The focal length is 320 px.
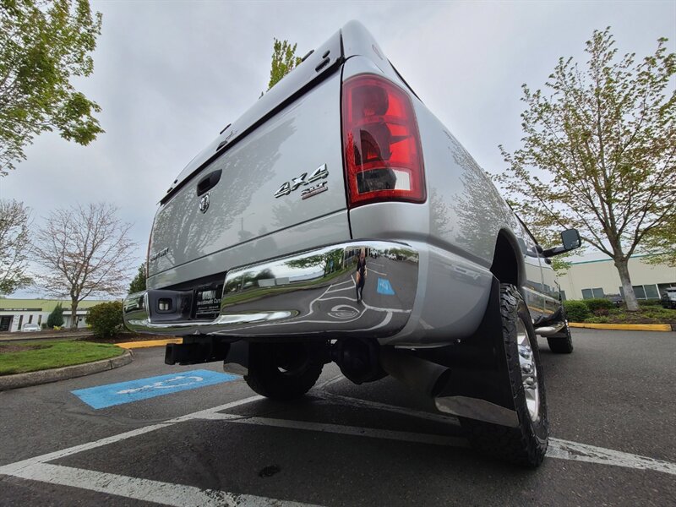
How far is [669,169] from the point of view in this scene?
426 inches

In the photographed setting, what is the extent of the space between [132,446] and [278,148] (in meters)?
2.10

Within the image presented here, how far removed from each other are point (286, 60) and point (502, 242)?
8376mm

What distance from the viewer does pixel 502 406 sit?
4.45ft

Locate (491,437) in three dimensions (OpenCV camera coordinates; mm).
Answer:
(731, 876, 1516)

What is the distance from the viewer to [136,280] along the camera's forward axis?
15.3 metres

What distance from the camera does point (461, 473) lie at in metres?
1.55

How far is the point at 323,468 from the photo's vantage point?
1.66 m

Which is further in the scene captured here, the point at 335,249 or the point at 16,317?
the point at 16,317

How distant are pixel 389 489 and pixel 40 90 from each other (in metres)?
8.59

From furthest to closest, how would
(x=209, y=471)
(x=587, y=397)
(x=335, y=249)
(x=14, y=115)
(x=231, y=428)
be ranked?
(x=14, y=115) → (x=587, y=397) → (x=231, y=428) → (x=209, y=471) → (x=335, y=249)

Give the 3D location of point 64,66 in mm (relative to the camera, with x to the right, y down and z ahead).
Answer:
(-5698, -3902, 6629)

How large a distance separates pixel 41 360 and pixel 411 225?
6379 millimetres

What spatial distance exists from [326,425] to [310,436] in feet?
0.76

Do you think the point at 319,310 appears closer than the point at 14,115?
Yes

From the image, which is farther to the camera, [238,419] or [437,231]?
[238,419]

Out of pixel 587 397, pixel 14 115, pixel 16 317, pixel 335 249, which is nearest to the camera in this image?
pixel 335 249

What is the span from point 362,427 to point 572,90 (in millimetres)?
15395

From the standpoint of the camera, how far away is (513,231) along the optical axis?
2311 millimetres

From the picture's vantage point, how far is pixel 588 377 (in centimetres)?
346

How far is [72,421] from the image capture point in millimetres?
2617

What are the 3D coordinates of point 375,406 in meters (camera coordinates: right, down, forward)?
(0.32, 1.31, 2.72)

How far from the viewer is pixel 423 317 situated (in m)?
1.11
